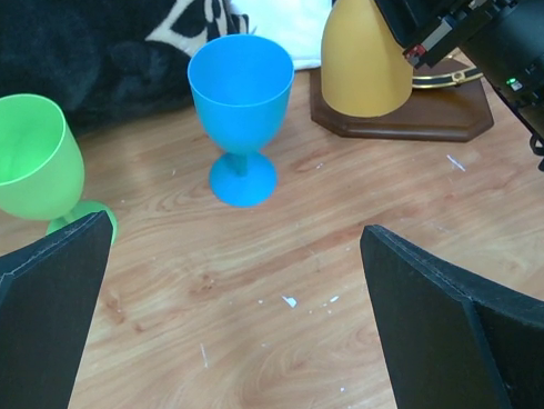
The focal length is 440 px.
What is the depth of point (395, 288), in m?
0.117
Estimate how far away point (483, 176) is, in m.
0.482
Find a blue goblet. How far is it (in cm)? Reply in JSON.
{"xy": [241, 75], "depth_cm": 39.2}
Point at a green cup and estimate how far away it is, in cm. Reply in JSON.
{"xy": [13, 150], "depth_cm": 36.7}
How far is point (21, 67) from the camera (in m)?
0.358
